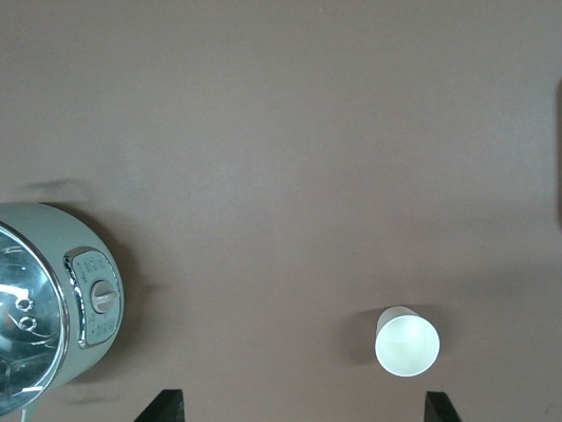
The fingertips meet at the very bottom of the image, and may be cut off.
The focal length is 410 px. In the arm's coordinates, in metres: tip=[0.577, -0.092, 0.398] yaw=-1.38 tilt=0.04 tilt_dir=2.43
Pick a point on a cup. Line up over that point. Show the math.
Cup: pixel (407, 341)
Going straight down, the gripper lands at: (331, 270)
Error right in the image ≈ 0.093 m
Error up in the image ≈ -0.079 m
Image right, in the arm's axes = (cos(yaw), sin(yaw)) = (cos(-1.38), sin(-1.38)) = (0.190, -0.982)
Image up, in the arm's axes = (-sin(yaw), cos(yaw)) = (0.982, 0.190)
Move = error right * image right + error up * image up = 0.093 * (0.190, -0.982) + (-0.079) * (0.982, 0.190) = (-0.060, -0.106) m
New position = tip + move = (0.577, -0.092) + (-0.060, -0.106) = (0.517, -0.198) m
Length of the move = sqrt((-0.060)^2 + (-0.106)^2) = 0.122 m
Lined up before moving (within 0.02 m)? 0.122 >= 0.02, so no
